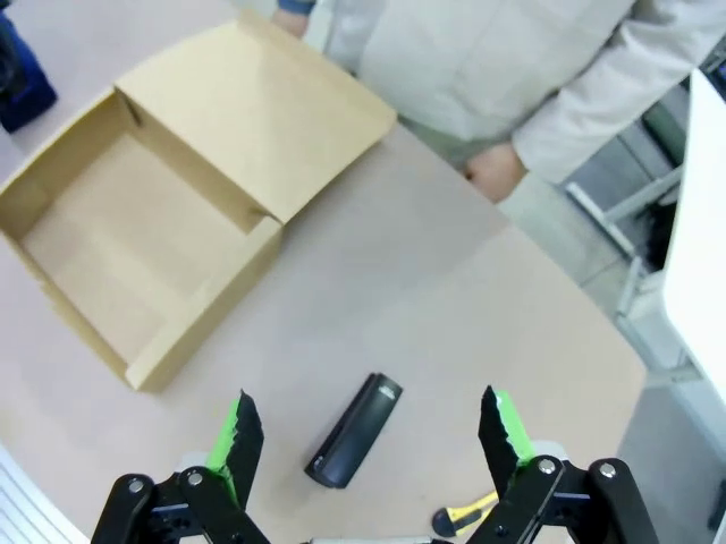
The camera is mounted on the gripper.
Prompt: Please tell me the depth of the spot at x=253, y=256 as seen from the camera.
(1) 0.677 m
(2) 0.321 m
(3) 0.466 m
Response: 2

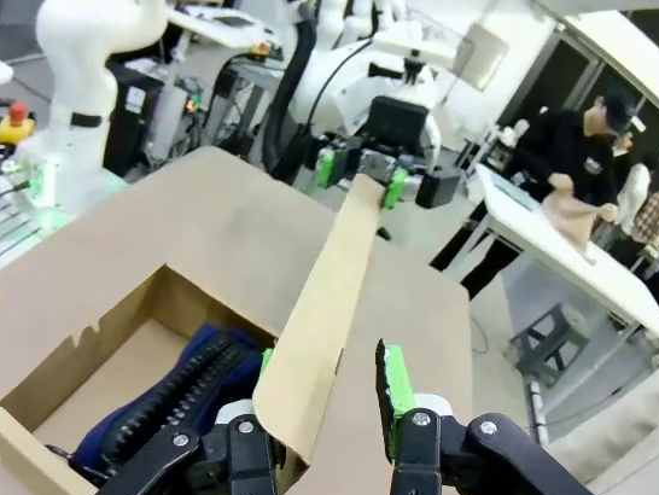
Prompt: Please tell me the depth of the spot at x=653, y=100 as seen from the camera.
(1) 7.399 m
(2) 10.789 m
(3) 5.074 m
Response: 3

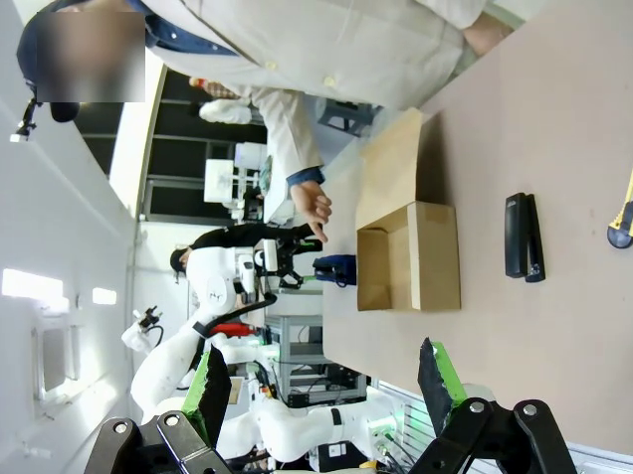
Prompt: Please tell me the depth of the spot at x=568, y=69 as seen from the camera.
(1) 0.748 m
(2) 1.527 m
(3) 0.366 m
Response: 3

